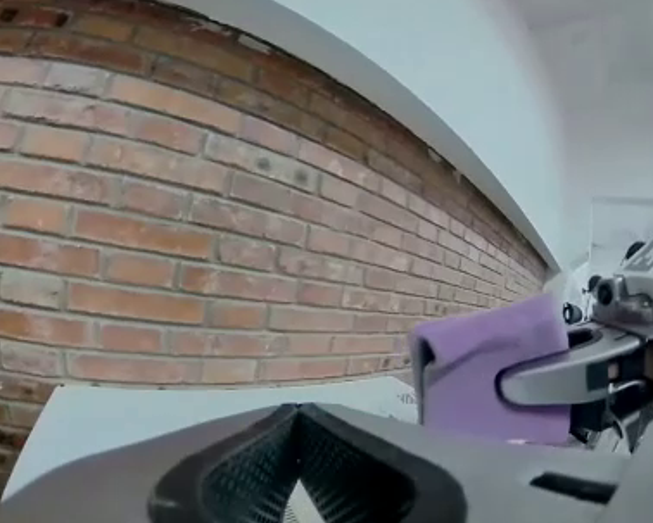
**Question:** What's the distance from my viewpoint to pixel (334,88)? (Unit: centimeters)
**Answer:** 56.1 centimeters.

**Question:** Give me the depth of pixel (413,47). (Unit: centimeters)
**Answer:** 50.7 centimeters.

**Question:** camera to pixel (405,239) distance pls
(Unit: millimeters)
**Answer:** 742 millimeters.

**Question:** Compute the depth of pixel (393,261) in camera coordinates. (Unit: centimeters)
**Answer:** 71.8 centimeters.

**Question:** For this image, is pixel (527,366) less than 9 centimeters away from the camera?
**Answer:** No.

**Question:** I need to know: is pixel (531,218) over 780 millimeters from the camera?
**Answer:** Yes.

